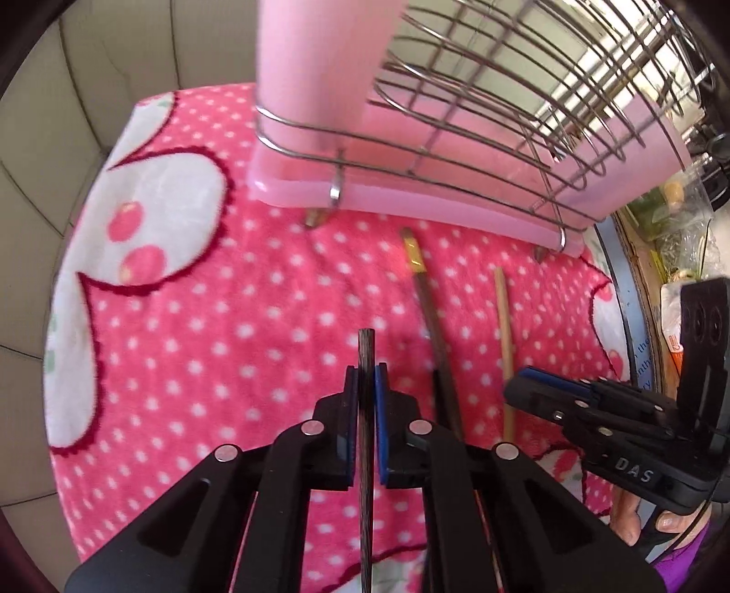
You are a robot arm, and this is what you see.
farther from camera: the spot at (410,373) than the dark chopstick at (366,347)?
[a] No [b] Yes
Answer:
b
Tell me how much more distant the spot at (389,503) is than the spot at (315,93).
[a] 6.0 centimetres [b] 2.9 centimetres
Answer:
b
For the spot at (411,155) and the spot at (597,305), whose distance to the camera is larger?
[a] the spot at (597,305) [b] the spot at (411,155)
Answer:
a
